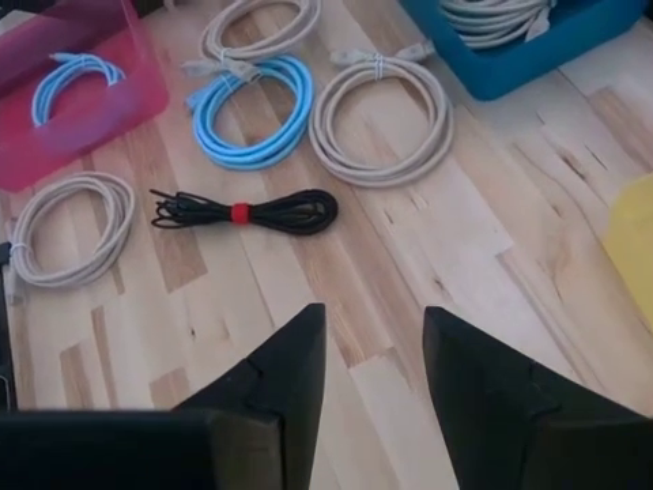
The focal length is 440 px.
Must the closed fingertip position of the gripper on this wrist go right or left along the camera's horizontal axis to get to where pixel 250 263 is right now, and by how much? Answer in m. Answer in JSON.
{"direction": "left", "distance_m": 0.086}

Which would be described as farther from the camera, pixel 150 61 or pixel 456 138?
pixel 150 61

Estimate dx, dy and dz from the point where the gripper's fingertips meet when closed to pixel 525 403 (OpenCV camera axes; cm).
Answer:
(1.5, 0.2, -5.0)

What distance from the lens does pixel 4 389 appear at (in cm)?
43.8

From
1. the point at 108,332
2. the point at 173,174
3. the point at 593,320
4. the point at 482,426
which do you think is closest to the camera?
the point at 482,426

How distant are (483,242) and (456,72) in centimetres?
17.9

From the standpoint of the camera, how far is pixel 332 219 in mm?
421

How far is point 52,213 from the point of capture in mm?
528

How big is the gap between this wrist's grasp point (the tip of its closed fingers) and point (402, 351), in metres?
0.272

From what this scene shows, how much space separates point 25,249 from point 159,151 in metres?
0.185

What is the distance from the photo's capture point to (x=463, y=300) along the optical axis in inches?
14.52

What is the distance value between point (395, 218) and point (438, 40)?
0.613 feet

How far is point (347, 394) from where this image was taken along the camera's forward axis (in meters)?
0.366

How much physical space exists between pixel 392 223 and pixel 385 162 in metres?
0.067

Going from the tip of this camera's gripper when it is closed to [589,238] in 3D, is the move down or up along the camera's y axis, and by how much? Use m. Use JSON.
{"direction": "up", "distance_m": 0.024}

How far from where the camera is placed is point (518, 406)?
2.34 inches

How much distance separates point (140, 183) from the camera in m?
0.509

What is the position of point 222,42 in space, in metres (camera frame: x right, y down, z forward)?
(-0.131, -0.255, 0.558)

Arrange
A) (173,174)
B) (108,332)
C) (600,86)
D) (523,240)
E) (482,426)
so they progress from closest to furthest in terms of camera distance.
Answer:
1. (482,426)
2. (523,240)
3. (600,86)
4. (108,332)
5. (173,174)

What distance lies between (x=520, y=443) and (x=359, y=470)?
320 mm

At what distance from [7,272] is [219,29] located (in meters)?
0.379

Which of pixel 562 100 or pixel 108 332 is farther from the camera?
pixel 108 332

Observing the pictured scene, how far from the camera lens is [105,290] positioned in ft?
1.535

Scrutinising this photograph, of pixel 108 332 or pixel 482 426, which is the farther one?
pixel 108 332

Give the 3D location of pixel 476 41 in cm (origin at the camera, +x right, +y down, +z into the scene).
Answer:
(15.4, -20.8, 44.6)

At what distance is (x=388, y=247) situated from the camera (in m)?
0.403

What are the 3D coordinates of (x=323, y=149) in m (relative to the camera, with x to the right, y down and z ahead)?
(-0.003, -0.098, 0.453)
